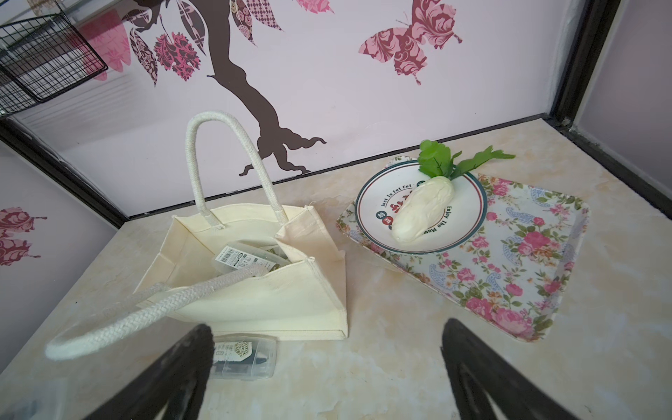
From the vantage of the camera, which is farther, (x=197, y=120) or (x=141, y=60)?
(x=141, y=60)

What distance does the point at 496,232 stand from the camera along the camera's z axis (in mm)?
336

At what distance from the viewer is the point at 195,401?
84mm

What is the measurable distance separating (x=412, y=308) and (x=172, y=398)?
0.953ft

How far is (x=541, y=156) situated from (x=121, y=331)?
57.8cm

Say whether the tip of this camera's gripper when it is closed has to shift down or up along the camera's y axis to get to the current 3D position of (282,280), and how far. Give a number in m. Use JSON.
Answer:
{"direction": "down", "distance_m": 0.023}

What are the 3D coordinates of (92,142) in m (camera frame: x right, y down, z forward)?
(-0.596, -0.141, 0.596)

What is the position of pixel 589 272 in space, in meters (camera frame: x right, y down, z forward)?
(0.306, 0.077, 0.274)

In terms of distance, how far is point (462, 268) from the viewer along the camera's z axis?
0.32m

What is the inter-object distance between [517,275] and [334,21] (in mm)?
473

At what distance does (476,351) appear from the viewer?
2.96 inches

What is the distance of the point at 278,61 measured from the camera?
47.4cm

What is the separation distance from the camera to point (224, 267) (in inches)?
13.25

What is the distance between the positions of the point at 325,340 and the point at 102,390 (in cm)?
36.4

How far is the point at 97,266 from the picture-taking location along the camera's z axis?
60.2 cm

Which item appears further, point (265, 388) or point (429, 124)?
point (429, 124)

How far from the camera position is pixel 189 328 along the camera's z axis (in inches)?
15.52

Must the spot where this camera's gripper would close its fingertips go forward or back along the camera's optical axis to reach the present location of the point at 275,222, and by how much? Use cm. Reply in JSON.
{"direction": "forward", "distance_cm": 22.3}

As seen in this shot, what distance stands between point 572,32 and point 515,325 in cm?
49.2

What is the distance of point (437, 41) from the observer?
44.3 centimetres

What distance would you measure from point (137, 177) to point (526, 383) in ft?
2.77

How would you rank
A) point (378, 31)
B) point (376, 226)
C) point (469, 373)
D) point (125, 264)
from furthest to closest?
point (125, 264) > point (378, 31) > point (376, 226) > point (469, 373)

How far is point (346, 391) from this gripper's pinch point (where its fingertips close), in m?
0.23

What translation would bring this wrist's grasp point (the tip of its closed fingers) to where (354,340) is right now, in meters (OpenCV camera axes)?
(0.033, 0.116, 0.208)

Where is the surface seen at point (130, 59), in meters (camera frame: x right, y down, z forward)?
(-0.399, -0.268, 0.475)

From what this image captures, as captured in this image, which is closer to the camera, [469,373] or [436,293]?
[469,373]

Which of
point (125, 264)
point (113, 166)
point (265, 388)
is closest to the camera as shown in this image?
point (265, 388)
